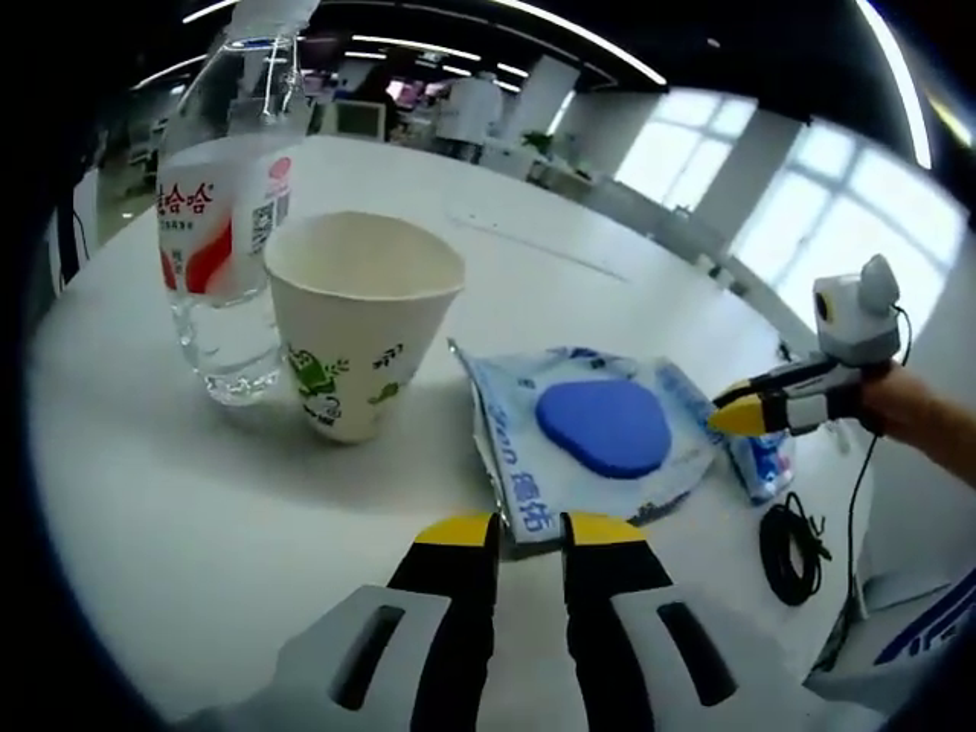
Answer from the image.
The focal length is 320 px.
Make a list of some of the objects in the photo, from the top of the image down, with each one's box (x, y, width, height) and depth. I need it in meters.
- green potted plant: [522, 131, 32, 28]; 2.852 m
- white paper cup: [265, 212, 199, 230]; 0.074 m
- wet wipes pack: [450, 342, 274, 202]; 0.171 m
- blue snack packet: [727, 432, 68, 73]; 0.245 m

